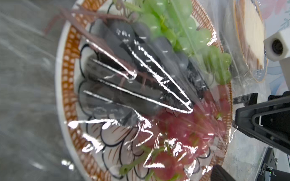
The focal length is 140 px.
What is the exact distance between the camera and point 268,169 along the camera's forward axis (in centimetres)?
32.5

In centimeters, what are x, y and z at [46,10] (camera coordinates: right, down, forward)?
(-7.0, -5.4, 10.7)

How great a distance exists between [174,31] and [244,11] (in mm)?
226

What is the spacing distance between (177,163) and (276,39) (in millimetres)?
186

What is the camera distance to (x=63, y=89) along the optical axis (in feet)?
0.248

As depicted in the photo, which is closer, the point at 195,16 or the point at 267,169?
the point at 195,16

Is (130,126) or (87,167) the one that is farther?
(130,126)

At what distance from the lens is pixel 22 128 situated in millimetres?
93

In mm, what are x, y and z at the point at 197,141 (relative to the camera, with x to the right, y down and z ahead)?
(49, 44, 124)

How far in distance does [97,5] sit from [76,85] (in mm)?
50

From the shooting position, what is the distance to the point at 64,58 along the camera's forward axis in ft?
0.252

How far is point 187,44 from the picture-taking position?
125 mm

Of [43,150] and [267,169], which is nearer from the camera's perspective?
[43,150]

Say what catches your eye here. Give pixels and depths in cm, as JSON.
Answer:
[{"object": "round ceramic plate", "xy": [66, 68], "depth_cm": 7.7}, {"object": "grey-beige marbled tabletop", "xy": [4, 137], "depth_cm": 8.8}]

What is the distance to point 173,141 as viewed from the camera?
0.115 metres

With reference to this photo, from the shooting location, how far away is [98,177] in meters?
0.083

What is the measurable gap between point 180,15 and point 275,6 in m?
0.577

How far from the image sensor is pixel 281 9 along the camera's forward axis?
0.437 m
